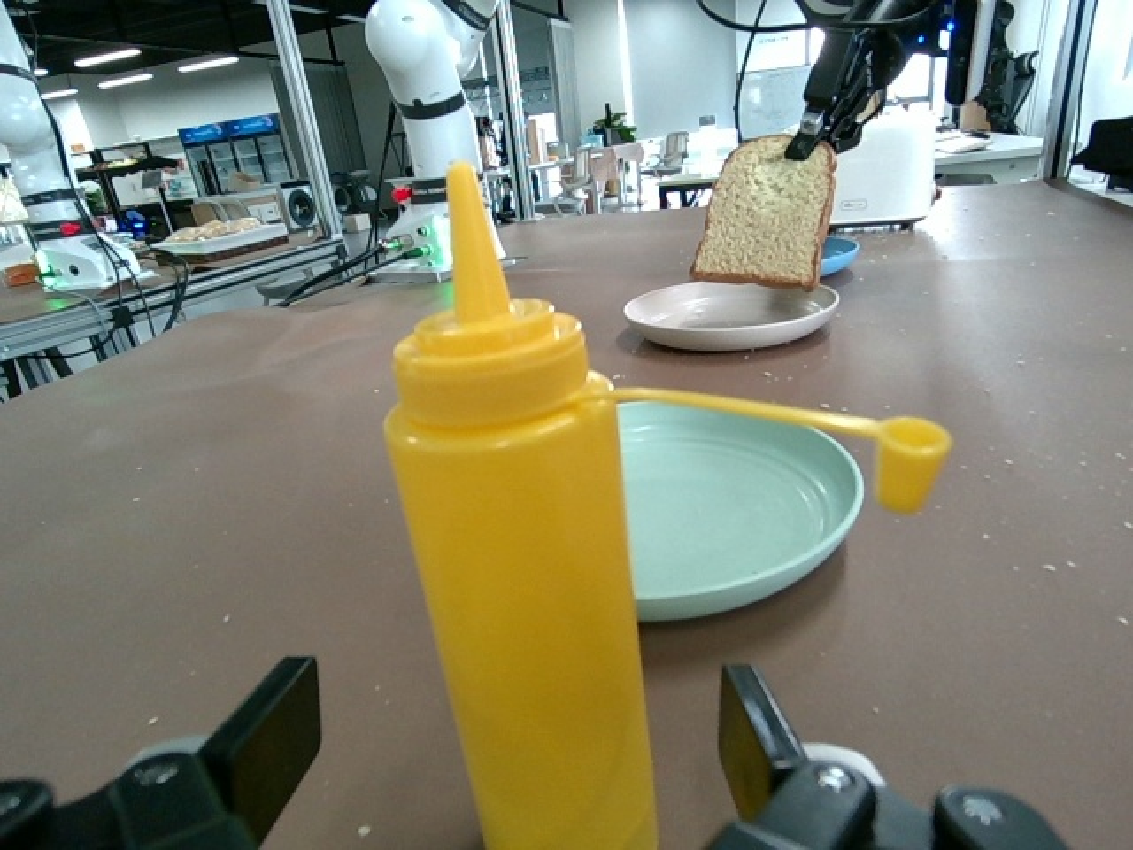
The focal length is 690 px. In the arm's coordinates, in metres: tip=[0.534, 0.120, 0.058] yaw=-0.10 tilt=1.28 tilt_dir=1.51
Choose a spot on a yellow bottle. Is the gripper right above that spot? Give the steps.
Yellow bottle: pixel (523, 583)
Where the gripper would land: (526, 677)
Offset right in the image ≈ 0.006 m
Offset up in the image ≈ -0.017 m, after correcting for the viewing angle (in raw pixels, the point is above the landing spot)
Image right, in the arm's axes = (cos(yaw), sin(yaw)) = (cos(-0.10), sin(-0.10)) = (0.995, -0.100)
Image up, in the arm's axes = (-sin(yaw), cos(yaw)) = (0.100, 0.995)
Move = offset right × image right + offset up × image up = 0.006 × (0.995, -0.100) + (-0.017) × (0.100, 0.995) = (0.004, -0.018) m
Goal = tip + move = (0.534, 0.120) + (0.004, -0.018) = (0.538, 0.102) m
Distance to move = √(0.004² + (-0.018)²) = 0.018 m
Lined up (within 0.02 m)? 0.018 < 0.02, so yes
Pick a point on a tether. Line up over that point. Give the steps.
Tether: pixel (910, 461)
Where the gripper would land: (526, 677)
Offset right in the image ≈ 0.068 m
Offset up in the image ≈ -0.039 m, after correcting for the viewing angle (in raw pixels, the point is above the landing spot)
Image right, in the arm's axes = (cos(yaw), sin(yaw)) = (cos(-0.10), sin(-0.10)) = (0.995, -0.100)
Image up, in the arm's axes = (-sin(yaw), cos(yaw)) = (0.100, 0.995)
Move = offset right × image right + offset up × image up = 0.068 × (0.995, -0.100) + (-0.039) × (0.100, 0.995) = (0.064, -0.046) m
Goal = tip + move = (0.534, 0.120) + (0.064, -0.046) = (0.598, 0.074) m
Distance to move = √(0.064² + (-0.046)²) = 0.079 m
Lined up before moving (within 0.02 m)? 0.079 ≥ 0.02, so no
